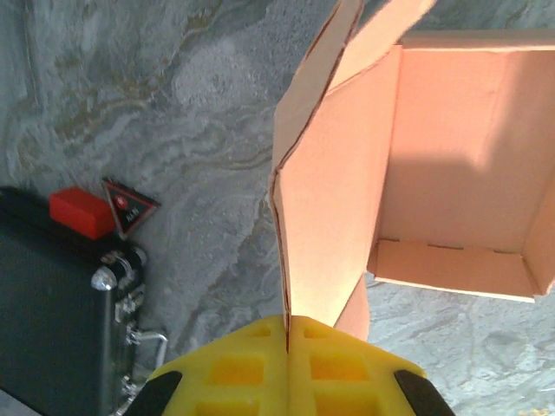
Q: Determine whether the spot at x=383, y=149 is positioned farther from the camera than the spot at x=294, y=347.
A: yes
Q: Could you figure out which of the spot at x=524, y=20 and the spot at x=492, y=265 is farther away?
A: the spot at x=492, y=265
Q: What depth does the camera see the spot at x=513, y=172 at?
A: approx. 20.8 centimetres
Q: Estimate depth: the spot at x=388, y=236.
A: approx. 25.8 centimetres
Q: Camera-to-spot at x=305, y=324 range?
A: approx. 8.3 centimetres
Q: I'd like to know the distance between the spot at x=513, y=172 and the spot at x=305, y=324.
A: approx. 19.3 centimetres
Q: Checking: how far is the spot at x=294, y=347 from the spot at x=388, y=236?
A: approx. 20.2 centimetres
